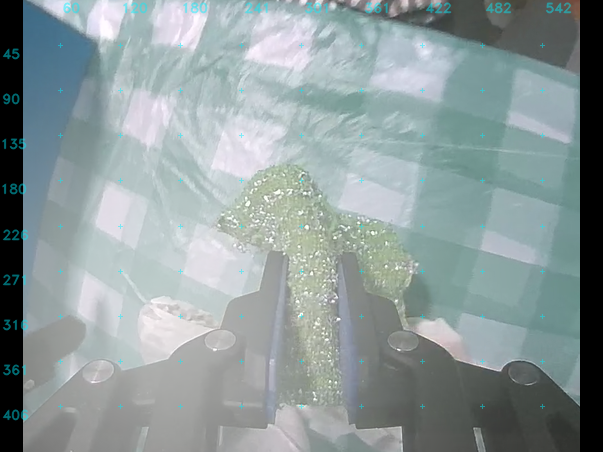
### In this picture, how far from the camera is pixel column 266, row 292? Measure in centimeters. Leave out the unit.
10

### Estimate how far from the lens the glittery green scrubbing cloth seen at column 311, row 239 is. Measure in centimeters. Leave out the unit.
12

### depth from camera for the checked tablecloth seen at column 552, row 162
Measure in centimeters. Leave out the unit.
16

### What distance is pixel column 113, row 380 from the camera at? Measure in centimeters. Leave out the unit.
7

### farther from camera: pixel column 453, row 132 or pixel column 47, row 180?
pixel column 47, row 180

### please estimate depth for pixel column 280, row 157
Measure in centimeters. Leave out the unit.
19

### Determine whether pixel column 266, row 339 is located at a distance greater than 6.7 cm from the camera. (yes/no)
Yes

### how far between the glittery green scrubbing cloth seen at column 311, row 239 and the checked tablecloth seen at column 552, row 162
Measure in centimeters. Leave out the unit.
13

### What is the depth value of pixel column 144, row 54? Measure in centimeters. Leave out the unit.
22

